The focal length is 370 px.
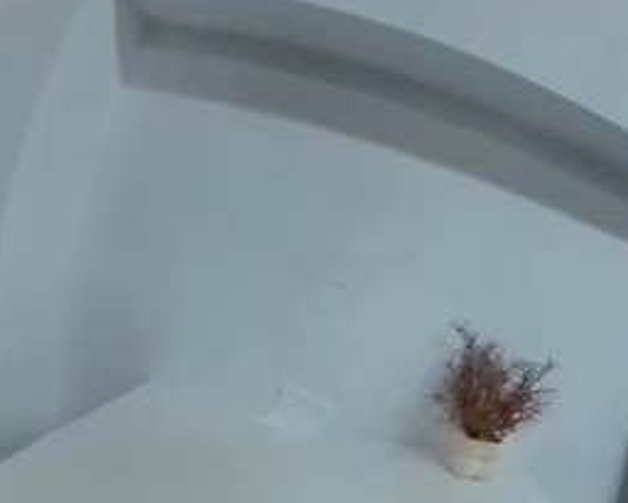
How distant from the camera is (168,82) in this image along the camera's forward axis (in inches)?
30.90

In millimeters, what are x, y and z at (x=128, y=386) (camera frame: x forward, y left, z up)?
(744, 387, -251)

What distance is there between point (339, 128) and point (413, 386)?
52.1cm

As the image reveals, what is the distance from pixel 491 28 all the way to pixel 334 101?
1.043ft

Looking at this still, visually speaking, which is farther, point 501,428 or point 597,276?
point 597,276

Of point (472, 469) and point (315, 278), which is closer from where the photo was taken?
point (472, 469)

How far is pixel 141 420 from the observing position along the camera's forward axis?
577 millimetres

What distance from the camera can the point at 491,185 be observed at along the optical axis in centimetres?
68.8

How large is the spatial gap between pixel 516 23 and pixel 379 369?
0.692 m

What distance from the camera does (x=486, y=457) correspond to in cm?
52.2

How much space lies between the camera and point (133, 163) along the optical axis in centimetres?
77.8

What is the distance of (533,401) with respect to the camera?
20.75 inches

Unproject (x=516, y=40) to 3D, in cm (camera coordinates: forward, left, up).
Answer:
(55.7, -31.5, 38.8)

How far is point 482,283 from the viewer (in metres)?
0.673

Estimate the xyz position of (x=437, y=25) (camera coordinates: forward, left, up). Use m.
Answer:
(0.573, -0.176, 0.386)

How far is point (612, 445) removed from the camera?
0.595m

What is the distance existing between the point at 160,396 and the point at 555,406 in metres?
0.807

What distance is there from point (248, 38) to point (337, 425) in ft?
2.593

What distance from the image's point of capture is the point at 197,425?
60.1 cm

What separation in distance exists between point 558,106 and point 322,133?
444 mm
